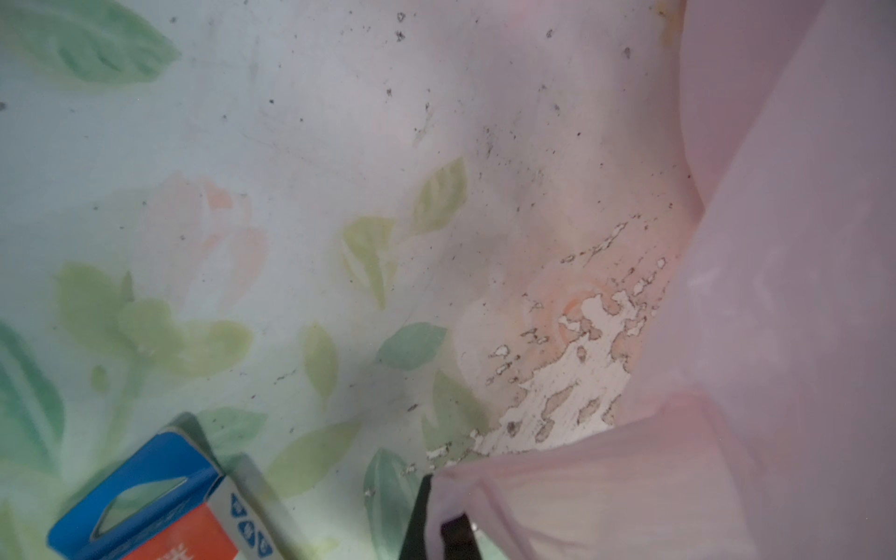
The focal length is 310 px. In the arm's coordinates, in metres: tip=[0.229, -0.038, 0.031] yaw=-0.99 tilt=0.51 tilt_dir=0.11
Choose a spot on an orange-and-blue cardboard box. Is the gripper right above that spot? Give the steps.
Orange-and-blue cardboard box: at (197, 523)
Where the gripper would land: (416, 449)
Error right in the picture ≈ -0.066 m
Error up in the picture ≈ -0.008 m
Picture right, in the arm's axes = (cos(yaw), sin(yaw)) = (cos(-0.99), sin(-0.99)) = (0.549, -0.836)
Picture up, in the arm's axes = (-sin(yaw), cos(yaw)) = (0.836, 0.549)
Move = error right × picture right + error up × picture up = -0.066 × (0.549, -0.836) + (-0.008) × (0.836, 0.549) = (-0.043, 0.051) m
New position = tip + move = (0.229, -0.038) + (-0.043, 0.051) = (0.186, 0.013) m
Distance to move = √((-0.043)² + 0.051²) = 0.067 m
Lined up (within 0.02 m)? 0.067 ≥ 0.02, so no
